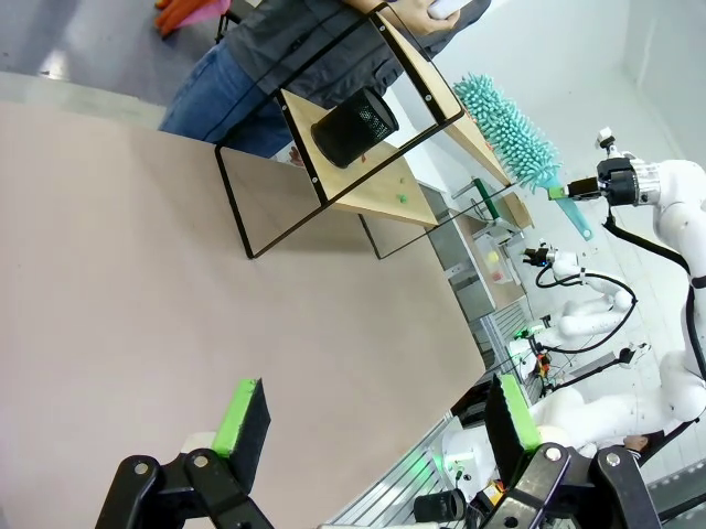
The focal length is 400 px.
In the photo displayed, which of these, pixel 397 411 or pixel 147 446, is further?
pixel 397 411

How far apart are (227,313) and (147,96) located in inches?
74.12

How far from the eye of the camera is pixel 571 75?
3213 millimetres

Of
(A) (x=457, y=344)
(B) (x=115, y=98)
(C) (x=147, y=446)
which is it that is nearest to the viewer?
(C) (x=147, y=446)

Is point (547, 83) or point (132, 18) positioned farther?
point (547, 83)

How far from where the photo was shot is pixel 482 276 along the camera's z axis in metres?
2.277

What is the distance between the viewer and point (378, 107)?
52.2 centimetres

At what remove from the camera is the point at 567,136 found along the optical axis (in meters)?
3.634

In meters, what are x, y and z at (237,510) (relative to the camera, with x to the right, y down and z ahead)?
(-0.028, 0.051, 0.077)

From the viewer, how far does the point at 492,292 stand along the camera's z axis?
2.306 meters

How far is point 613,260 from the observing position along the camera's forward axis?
137.93 inches

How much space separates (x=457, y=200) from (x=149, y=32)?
2355 millimetres

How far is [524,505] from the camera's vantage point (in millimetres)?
78

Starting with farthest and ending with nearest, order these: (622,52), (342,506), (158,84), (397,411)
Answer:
(622,52) → (158,84) → (397,411) → (342,506)

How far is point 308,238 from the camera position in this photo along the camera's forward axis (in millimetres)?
746

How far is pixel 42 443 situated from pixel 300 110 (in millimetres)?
531

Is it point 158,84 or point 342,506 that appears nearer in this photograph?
point 342,506

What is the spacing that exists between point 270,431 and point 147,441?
0.556ft

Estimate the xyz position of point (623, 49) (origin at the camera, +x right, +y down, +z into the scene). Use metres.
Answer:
(2.603, -2.344, 2.830)

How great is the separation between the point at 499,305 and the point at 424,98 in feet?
6.690

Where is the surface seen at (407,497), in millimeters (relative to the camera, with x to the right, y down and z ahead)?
(116, 533, 898)

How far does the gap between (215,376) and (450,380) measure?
0.660m

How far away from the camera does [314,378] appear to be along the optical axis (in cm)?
58.8
